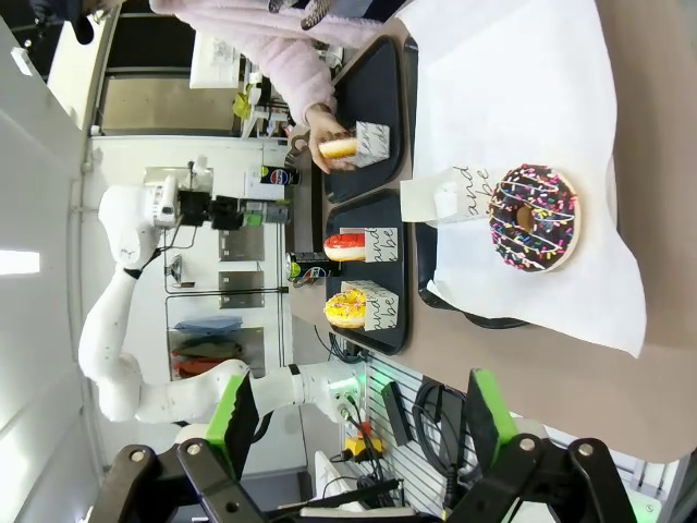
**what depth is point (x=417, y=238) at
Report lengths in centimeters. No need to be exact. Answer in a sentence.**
Point (x=417, y=238) appears at a camera distance of 52 cm.

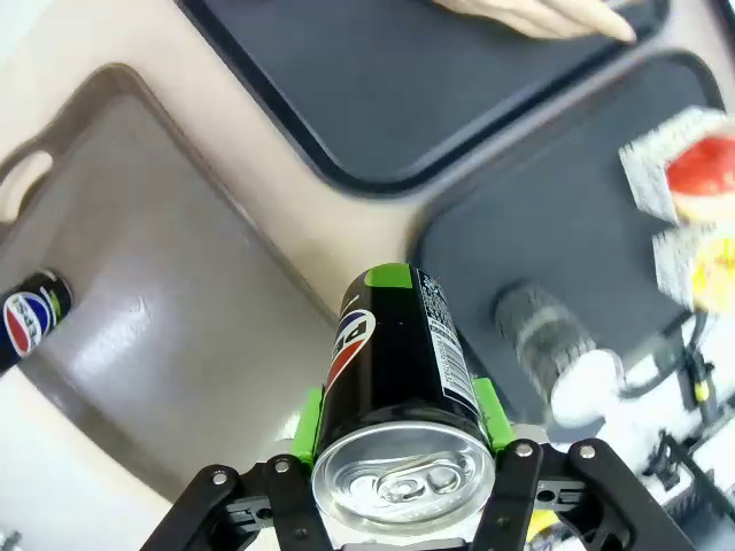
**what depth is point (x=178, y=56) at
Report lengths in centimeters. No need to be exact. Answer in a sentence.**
Point (x=178, y=56) appears at a camera distance of 23 cm.

